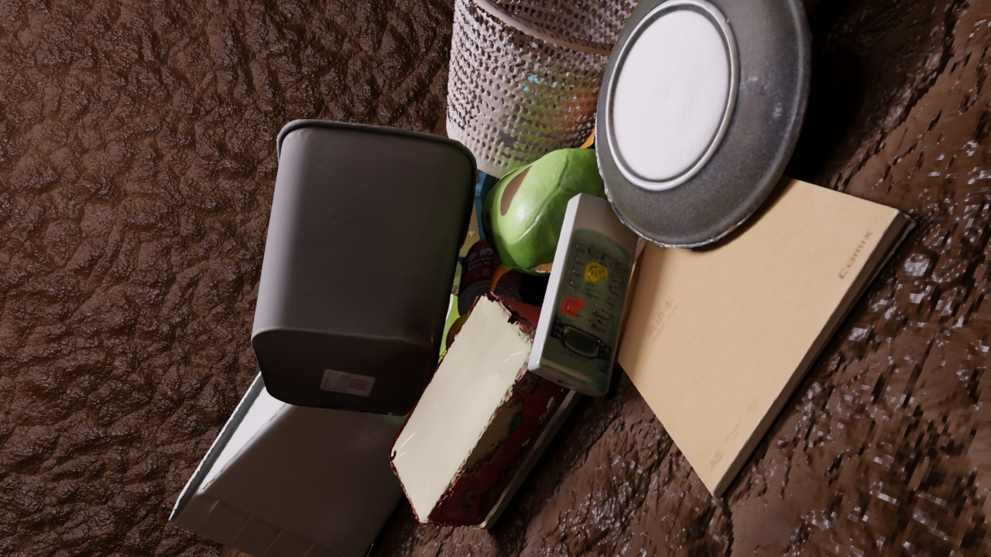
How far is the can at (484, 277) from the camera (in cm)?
74.1
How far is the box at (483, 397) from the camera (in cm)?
52.6
